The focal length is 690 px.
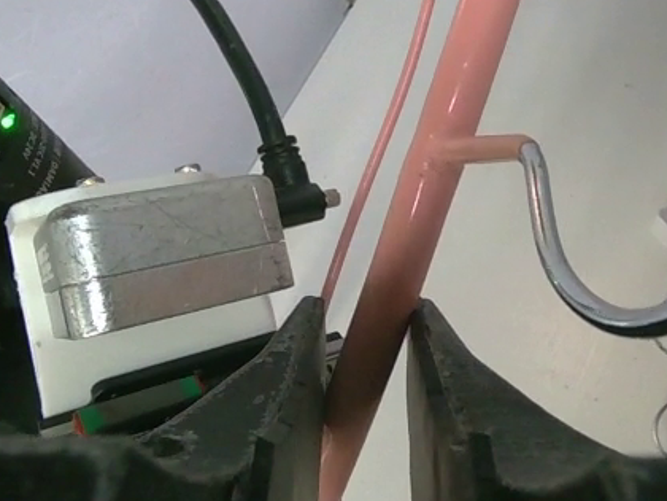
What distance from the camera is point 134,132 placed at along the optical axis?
855mm

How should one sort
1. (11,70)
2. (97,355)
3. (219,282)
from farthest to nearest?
(11,70) → (97,355) → (219,282)

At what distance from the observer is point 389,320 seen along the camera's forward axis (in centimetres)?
12.6

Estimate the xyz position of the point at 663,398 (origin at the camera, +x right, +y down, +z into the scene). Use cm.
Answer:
(21.7, 9.7, 43.9)

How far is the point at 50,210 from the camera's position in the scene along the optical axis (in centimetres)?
12.9

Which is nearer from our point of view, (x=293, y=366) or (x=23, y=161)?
(x=293, y=366)

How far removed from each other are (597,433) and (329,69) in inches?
23.01

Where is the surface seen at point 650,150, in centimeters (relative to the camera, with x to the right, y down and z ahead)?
(25.4, -8.0, 53.1)

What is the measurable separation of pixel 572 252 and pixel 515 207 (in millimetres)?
75

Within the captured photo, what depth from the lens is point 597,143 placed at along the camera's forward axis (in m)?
0.565

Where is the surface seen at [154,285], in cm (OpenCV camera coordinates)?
(-3.1, 0.6, 12.4)

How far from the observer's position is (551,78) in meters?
0.635

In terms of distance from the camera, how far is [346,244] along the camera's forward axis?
0.680 m

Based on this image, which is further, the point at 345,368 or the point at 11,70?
the point at 11,70

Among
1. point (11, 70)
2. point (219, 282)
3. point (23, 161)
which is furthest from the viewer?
point (11, 70)

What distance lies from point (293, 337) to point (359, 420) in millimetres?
25

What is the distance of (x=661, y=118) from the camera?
0.538 metres

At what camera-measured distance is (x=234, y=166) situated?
3.130 feet

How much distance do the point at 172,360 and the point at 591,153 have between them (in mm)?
490

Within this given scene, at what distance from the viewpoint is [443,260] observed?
611mm

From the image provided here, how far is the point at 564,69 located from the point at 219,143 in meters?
0.479

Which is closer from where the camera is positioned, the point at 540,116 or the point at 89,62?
the point at 540,116

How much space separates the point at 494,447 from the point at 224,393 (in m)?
0.038
